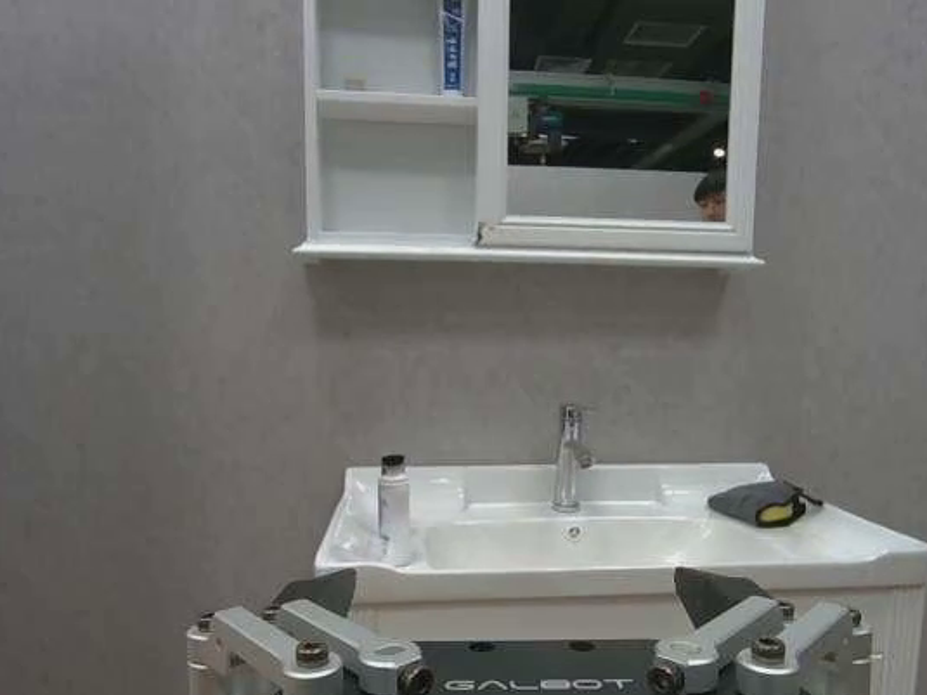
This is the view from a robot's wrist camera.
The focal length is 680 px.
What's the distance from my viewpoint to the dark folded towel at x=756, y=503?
From the viewpoint of this photo, the dark folded towel at x=756, y=503 is 111.5 centimetres away.
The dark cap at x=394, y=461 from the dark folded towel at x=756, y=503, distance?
The distance from the dark cap at x=394, y=461 to the dark folded towel at x=756, y=503 is 61.3 centimetres.
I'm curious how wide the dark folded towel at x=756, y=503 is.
In reality, the dark folded towel at x=756, y=503 is 7.8 centimetres wide.
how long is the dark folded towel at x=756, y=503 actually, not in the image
Physically, the dark folded towel at x=756, y=503 is about 16.8 centimetres in length.
